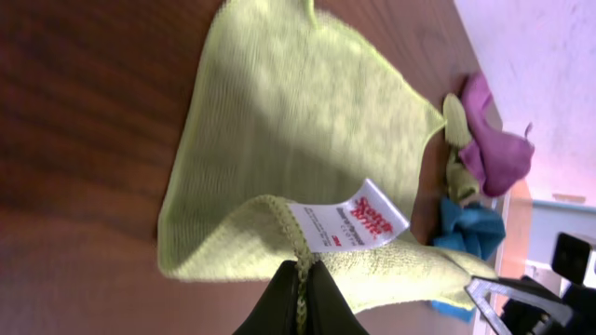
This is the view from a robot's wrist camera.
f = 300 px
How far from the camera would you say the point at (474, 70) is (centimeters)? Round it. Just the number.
55

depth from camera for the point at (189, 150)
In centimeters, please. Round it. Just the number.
14

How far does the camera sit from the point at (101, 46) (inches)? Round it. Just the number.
4

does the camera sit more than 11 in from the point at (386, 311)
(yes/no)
Yes.

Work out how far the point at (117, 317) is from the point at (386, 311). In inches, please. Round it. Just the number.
12

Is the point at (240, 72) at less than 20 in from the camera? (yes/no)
Yes.

